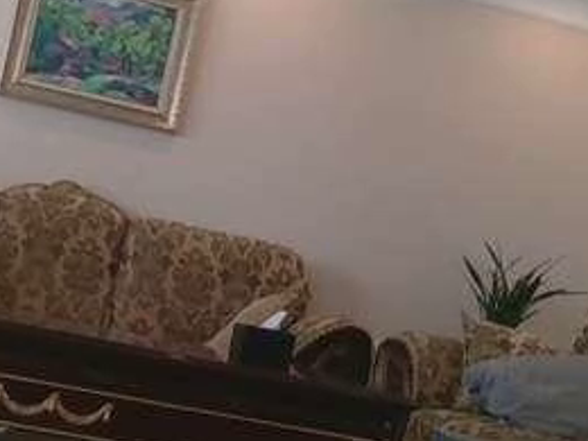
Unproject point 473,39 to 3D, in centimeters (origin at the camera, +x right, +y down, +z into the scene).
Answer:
(83.9, -85.9, 437.6)

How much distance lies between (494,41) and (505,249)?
0.997 meters

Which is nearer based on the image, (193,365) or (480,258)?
(193,365)

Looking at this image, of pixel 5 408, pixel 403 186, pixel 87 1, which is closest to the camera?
pixel 5 408

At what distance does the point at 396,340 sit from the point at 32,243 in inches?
58.38

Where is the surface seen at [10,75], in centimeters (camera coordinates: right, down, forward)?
(-123.1, -63.0, 373.9)

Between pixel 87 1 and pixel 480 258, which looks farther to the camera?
pixel 480 258

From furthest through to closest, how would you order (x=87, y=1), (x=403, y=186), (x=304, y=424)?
1. (x=403, y=186)
2. (x=87, y=1)
3. (x=304, y=424)

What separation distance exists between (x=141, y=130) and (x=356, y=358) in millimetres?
1474

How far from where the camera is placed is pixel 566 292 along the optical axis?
4327 mm

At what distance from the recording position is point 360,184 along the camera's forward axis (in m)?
4.158

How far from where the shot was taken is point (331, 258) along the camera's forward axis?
409.1cm

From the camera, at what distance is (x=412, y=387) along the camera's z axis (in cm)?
276.9

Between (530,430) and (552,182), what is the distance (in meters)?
2.289

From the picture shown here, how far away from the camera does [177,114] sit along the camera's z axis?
12.873ft

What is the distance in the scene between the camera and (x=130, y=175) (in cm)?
386.2

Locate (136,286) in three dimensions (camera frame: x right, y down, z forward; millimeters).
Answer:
(-631, 262, 3495)

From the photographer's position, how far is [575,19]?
14.885ft

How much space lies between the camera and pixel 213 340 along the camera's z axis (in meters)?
3.369

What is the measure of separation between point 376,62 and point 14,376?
9.501 ft

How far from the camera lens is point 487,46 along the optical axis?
172.94 inches

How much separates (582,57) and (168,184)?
2.140m
